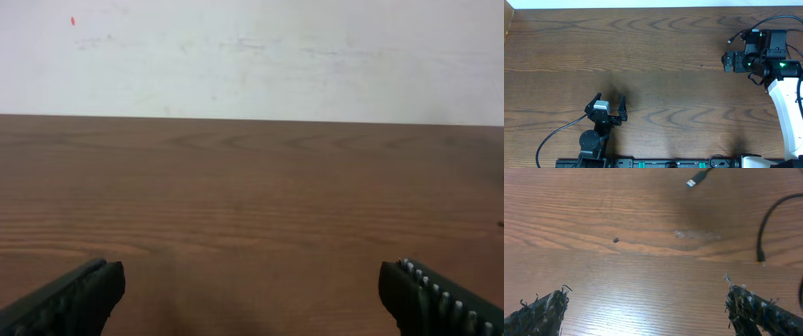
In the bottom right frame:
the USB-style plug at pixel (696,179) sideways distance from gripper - right 10.0cm
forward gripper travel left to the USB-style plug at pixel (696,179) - 25.4cm
